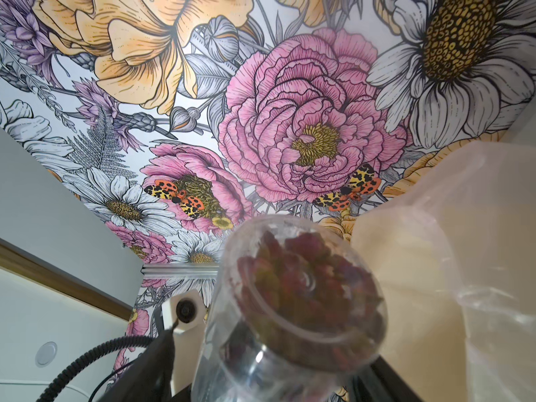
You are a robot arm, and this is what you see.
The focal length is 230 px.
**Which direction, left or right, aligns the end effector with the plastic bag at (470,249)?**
Right.

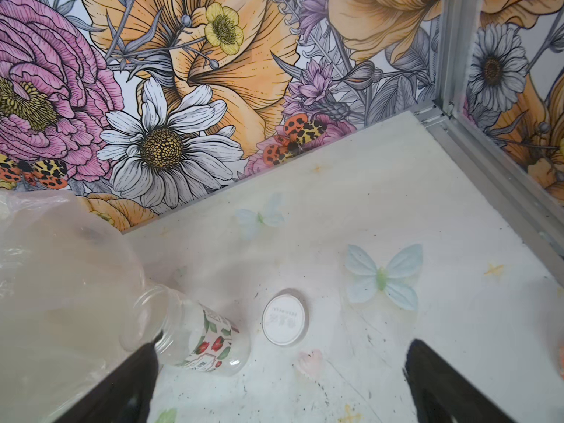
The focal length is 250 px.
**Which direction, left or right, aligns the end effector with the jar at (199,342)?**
Left.

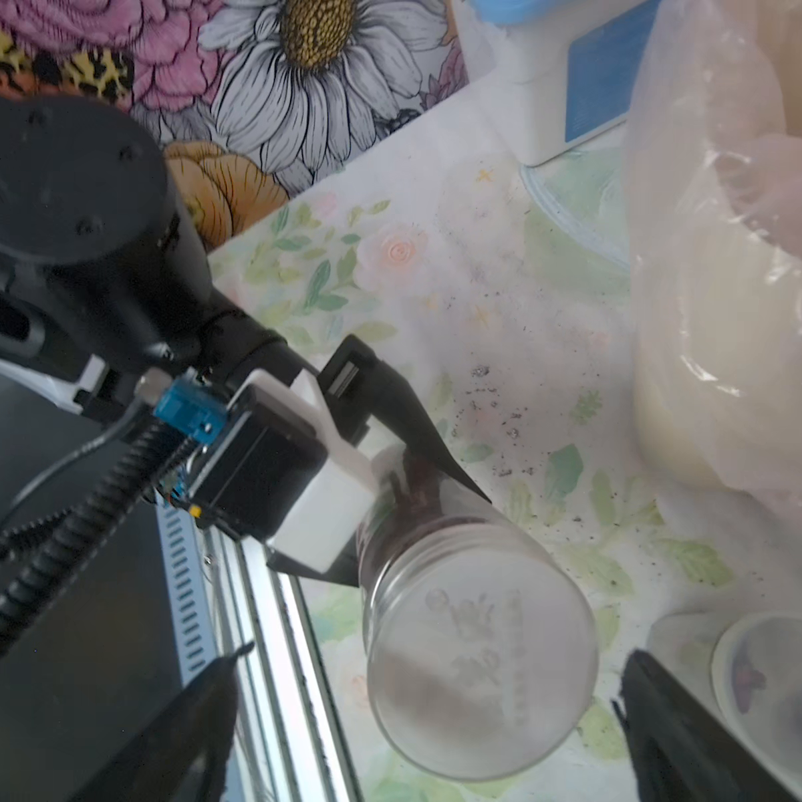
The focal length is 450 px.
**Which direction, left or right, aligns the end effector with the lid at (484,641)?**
Right.

